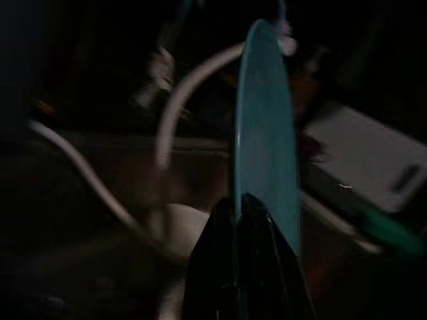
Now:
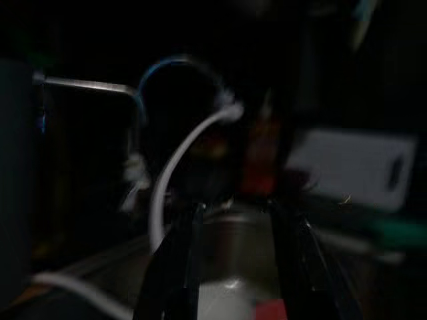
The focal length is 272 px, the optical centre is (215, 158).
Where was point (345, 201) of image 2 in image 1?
[346, 186]
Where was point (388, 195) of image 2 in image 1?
[389, 195]
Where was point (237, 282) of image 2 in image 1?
hidden
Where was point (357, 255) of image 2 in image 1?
[338, 234]
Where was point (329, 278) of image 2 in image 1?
on the gripper
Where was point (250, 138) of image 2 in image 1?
hidden
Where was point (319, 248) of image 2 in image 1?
on the gripper
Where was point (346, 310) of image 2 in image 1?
on the gripper
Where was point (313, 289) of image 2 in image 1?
on the gripper
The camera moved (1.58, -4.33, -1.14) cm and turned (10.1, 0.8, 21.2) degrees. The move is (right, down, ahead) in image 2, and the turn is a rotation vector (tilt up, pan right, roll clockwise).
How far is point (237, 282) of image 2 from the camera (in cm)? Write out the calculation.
Same point in image 1: hidden, so can't triangulate
Estimated depth ~ 58.0 cm
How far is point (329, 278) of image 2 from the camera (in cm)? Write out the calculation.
Same point in image 1: it moves with the camera, so can't triangulate
Estimated depth ~ 6.9 cm
